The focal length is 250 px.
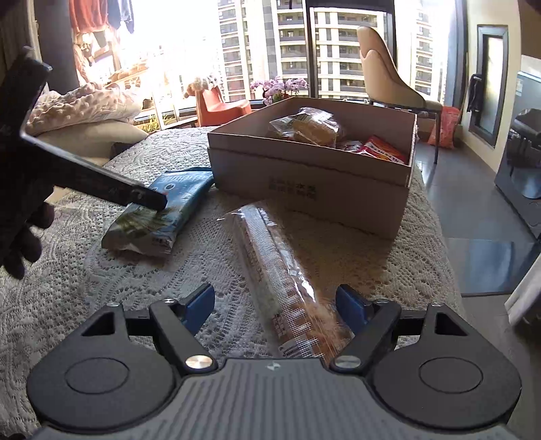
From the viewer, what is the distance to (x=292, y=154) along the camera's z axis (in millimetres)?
205

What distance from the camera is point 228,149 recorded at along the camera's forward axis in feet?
0.785

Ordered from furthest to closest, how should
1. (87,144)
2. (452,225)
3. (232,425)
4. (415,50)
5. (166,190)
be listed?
1. (415,50)
2. (452,225)
3. (87,144)
4. (166,190)
5. (232,425)

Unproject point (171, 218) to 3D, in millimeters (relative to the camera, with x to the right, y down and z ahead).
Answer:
(-94, -9, 219)

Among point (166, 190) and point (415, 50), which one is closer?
point (166, 190)

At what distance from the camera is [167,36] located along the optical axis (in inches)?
67.98

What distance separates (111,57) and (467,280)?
3396 mm

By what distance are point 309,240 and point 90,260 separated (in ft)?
0.717

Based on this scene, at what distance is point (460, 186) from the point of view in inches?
48.94

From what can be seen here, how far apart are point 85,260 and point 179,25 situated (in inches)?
99.44

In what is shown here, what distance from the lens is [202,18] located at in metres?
1.658

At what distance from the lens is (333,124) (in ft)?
0.991

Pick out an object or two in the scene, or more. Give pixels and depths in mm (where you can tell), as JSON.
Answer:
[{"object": "beige chair", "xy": [388, 88], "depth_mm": 1250}, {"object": "white lace-covered table", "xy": [101, 288]}]

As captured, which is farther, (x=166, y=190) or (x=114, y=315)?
(x=166, y=190)

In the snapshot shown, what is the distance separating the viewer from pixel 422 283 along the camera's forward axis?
0.162 meters

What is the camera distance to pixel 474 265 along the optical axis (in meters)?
0.793

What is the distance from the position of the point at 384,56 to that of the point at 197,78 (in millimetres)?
1298

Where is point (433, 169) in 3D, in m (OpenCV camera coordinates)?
(1.066, -0.391, 1.412)
